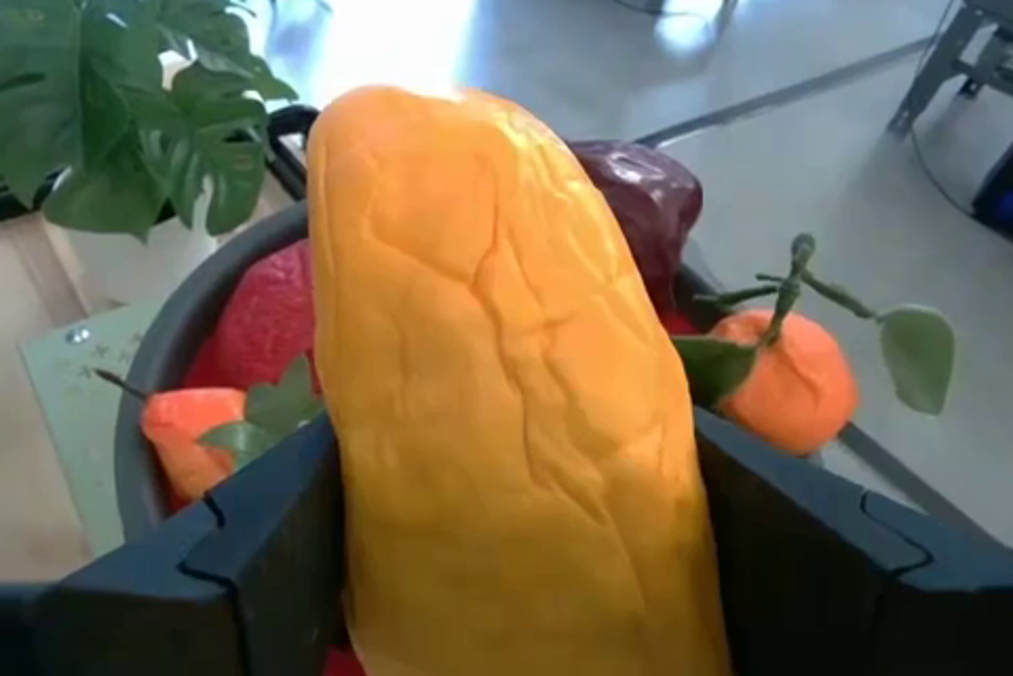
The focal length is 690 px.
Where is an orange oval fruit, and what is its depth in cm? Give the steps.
Location: (499, 353)
Edges: (334, 424), (686, 382)
Size in the image = sqrt((686 - 334)^2 + (424 - 382)^2) = 354 px
Real size ≈ 4.7 cm
Depth = focal length * real size / size in the image = 690 * 4.7 / 354 = 9.2 cm
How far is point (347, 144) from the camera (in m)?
0.10
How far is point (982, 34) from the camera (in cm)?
254.4
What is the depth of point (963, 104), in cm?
281.1
